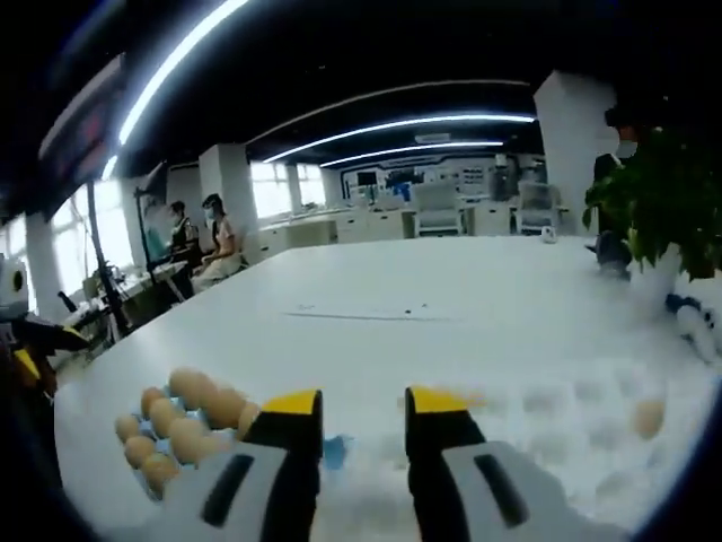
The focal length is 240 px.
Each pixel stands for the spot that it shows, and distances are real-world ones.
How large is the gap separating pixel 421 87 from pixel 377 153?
2.80 metres

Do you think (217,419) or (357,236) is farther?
(357,236)

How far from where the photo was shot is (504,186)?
2.48 meters

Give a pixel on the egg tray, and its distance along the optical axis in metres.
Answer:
[335,451], 0.132 metres

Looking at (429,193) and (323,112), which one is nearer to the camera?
(429,193)

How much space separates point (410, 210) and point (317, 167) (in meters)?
4.24

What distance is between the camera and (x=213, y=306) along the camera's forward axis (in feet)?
1.69

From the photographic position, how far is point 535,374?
0.18 metres

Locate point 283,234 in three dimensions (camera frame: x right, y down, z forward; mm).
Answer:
(-1086, -616, 3039)

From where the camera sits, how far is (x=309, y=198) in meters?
5.61

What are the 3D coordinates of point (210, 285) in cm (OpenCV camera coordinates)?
(-137.4, 4.7, 180.2)

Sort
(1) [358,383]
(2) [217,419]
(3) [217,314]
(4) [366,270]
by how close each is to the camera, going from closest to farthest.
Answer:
1. (2) [217,419]
2. (1) [358,383]
3. (3) [217,314]
4. (4) [366,270]

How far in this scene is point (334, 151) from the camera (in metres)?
5.35

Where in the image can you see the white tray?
(564, 424)

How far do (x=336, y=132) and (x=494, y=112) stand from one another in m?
3.28

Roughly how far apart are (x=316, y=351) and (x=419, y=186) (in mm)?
2210

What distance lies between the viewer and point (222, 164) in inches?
128.85

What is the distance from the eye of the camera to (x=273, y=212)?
17.211ft

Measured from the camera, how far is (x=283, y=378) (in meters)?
0.25
